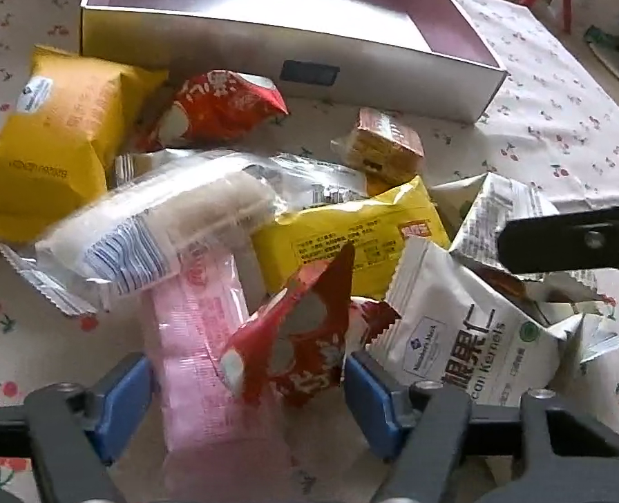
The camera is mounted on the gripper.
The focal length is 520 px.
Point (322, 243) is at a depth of 0.197 meters.
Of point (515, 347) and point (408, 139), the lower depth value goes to point (515, 347).
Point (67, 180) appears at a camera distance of 0.176 meters.
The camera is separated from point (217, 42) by 0.250 meters.
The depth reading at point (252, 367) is 0.152 meters.
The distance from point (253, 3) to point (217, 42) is 0.124 meters.
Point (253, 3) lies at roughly 0.348 meters from the camera.
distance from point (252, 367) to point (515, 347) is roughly 0.091 meters
